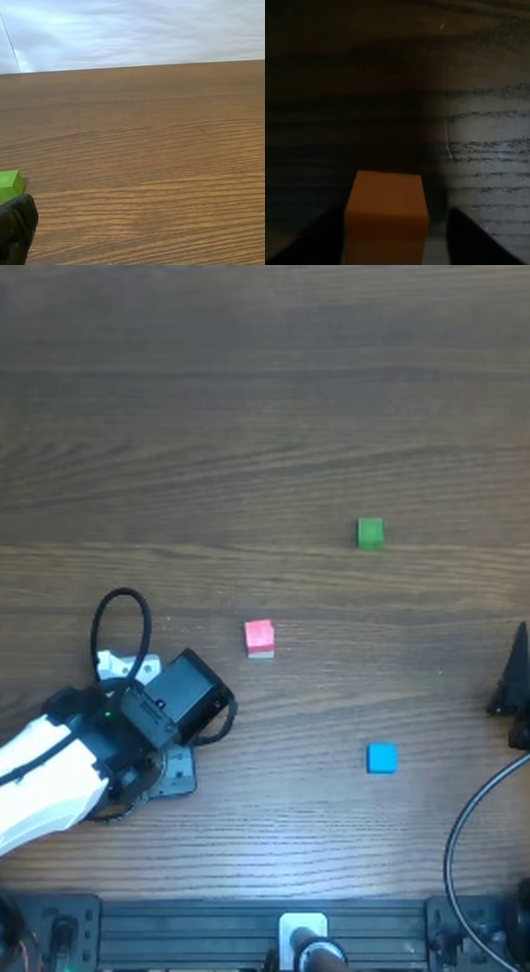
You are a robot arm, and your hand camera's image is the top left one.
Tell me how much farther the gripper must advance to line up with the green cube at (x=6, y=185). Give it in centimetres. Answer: 15cm
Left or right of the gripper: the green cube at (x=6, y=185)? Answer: left
